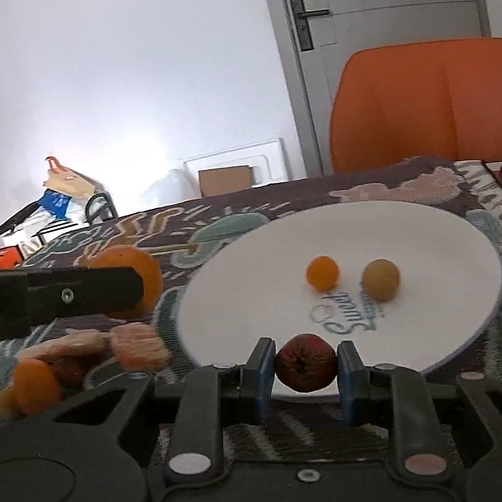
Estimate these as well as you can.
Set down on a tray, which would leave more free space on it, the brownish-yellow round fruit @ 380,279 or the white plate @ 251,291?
the brownish-yellow round fruit
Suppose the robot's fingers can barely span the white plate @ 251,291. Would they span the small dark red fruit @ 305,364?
yes
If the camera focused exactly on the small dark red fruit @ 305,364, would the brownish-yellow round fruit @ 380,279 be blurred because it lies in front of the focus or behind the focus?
behind the focus
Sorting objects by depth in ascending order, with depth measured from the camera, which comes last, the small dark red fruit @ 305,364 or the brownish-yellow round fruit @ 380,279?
the brownish-yellow round fruit
